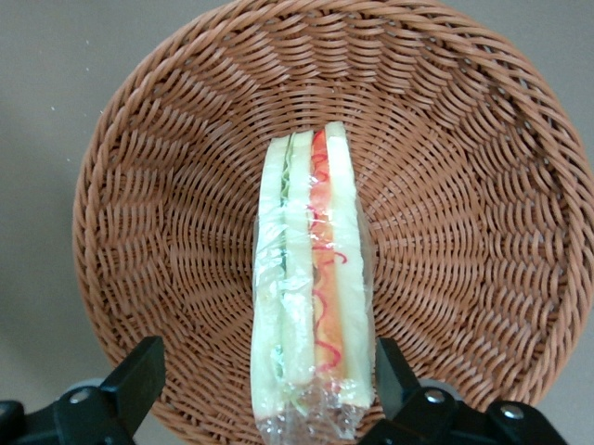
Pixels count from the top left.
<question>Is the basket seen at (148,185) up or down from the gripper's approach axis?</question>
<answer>Up</answer>
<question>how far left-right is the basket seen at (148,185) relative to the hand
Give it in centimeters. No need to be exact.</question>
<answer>Left 9 centimeters</answer>
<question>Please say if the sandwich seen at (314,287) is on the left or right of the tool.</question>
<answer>Right</answer>
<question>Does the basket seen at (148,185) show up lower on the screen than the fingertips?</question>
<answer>No</answer>
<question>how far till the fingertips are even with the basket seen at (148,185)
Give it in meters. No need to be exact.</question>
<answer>Roughly 0.08 meters</answer>
